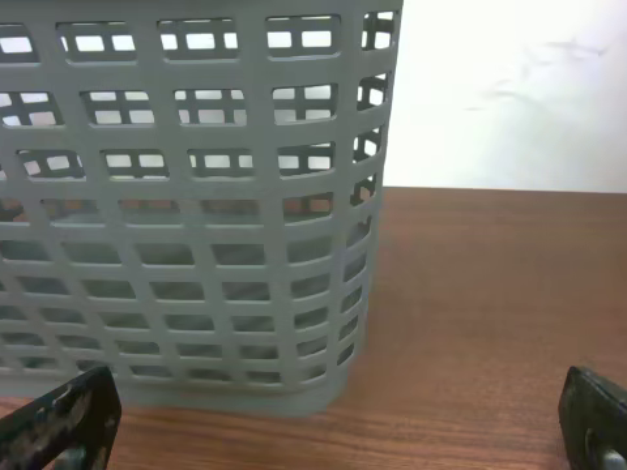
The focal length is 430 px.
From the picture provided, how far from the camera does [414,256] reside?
1.458 feet

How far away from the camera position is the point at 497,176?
22.84 inches

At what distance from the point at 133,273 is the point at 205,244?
0.147ft

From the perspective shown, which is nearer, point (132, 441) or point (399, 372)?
point (132, 441)

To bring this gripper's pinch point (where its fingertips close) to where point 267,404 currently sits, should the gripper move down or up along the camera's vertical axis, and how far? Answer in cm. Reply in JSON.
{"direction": "down", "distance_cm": 7.4}

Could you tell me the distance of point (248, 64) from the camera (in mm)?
138

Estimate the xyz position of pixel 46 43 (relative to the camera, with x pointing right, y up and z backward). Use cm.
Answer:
(-8.3, 6.0, -13.8)

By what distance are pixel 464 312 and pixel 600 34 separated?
1.257 ft

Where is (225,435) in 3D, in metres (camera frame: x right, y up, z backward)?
(-0.056, -0.129, -0.276)

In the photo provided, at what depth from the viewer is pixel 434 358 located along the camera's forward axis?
0.320m

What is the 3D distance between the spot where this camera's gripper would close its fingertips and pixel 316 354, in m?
0.151

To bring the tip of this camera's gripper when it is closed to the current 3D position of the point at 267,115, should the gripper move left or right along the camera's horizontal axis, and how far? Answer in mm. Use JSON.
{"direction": "left", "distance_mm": 22}

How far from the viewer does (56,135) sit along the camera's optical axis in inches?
6.20

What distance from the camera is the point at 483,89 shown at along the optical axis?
1.725ft

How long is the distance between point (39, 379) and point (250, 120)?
0.252 metres

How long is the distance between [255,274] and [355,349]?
10.8 centimetres

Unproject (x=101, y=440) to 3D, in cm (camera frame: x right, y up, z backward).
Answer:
(-4.3, -4.2, -8.8)

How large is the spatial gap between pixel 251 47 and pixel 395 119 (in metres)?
0.462

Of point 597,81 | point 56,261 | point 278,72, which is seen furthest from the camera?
point 597,81

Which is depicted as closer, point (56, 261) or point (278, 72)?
point (278, 72)

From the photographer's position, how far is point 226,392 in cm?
27.4

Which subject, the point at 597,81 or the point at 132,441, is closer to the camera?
the point at 132,441

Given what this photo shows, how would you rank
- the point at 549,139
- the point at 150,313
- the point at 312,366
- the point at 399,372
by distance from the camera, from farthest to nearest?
the point at 549,139 → the point at 399,372 → the point at 312,366 → the point at 150,313

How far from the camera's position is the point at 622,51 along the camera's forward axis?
1.557ft

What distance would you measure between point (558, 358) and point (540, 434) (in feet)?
0.248

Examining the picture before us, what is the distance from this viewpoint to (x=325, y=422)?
0.915ft

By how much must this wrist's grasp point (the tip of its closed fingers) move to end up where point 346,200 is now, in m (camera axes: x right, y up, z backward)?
(0.008, 0.049, -0.087)
